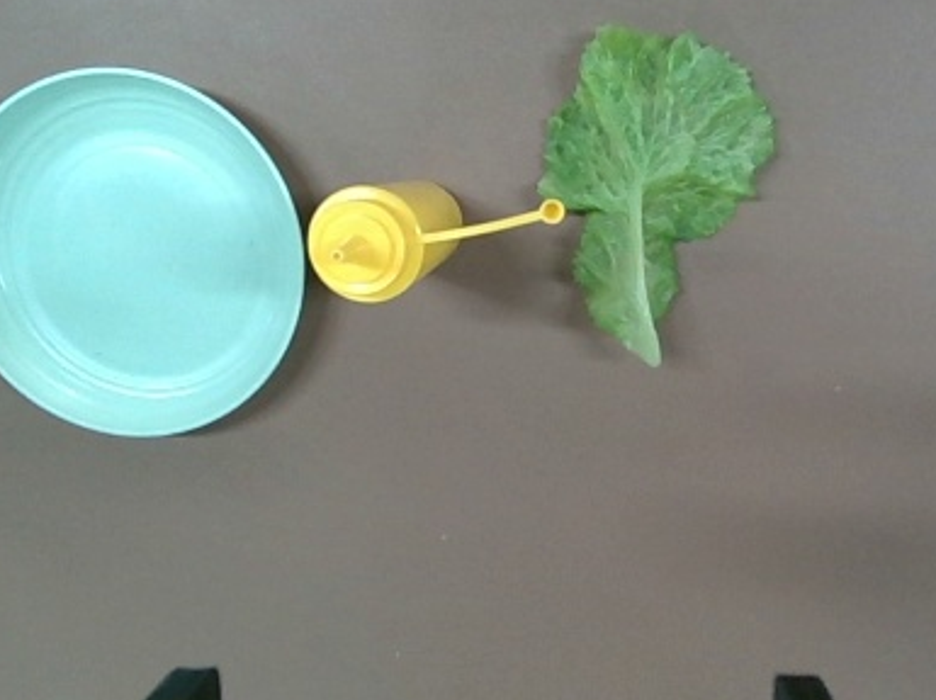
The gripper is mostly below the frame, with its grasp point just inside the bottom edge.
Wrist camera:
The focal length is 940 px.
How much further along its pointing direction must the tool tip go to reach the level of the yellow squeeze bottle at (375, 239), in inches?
Approximately 8.6 inches.
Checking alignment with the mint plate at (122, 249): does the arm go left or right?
The mint plate at (122, 249)? left.
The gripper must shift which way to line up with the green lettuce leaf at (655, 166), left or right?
Right, as far as I can tell.
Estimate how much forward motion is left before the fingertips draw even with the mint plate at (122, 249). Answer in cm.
Still 37.2 centimeters.
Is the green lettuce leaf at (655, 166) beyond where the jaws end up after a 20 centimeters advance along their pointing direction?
yes
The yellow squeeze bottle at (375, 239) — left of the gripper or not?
yes
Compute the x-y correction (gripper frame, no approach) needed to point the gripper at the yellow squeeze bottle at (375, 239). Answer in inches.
It's 2.5 inches to the left and 3.2 inches up.
